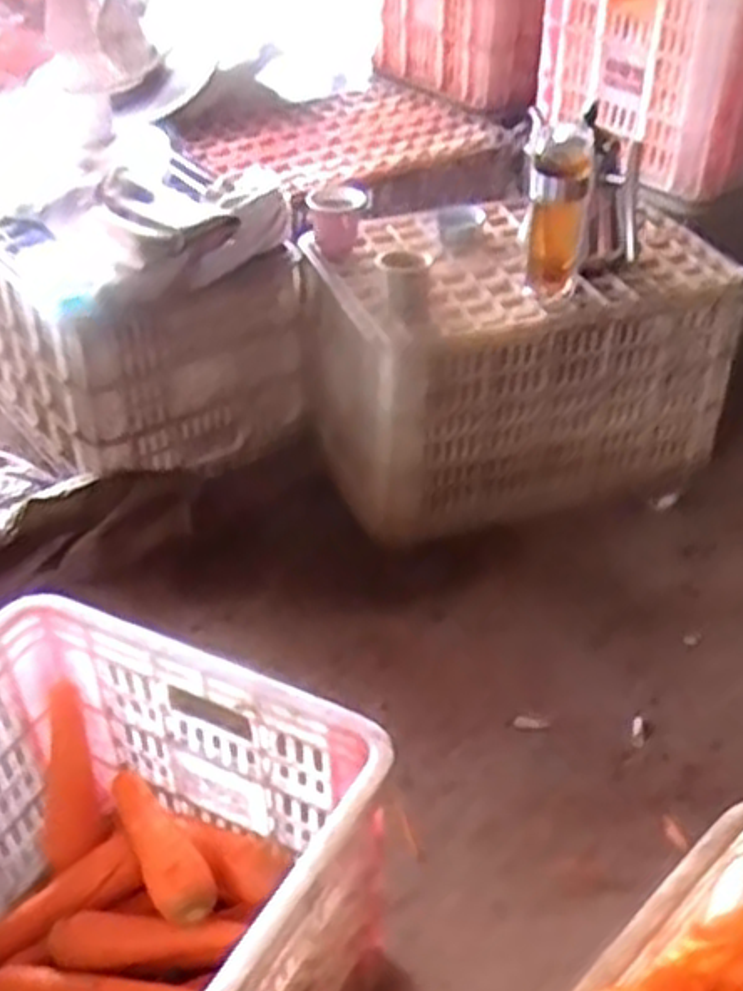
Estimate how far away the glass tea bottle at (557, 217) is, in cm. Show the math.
Edge pixels: (563, 122), (550, 298)
Physical size ≈ 20.8 cm
Size in pixels = sqrt((563 - 550)^2 + (298 - 122)^2) = 176 px
Focal length ≈ 1080 px
Distance from the camera = focal length * physical size / size in pixels = 1080 * 20.8 / 176 = 127.6 cm
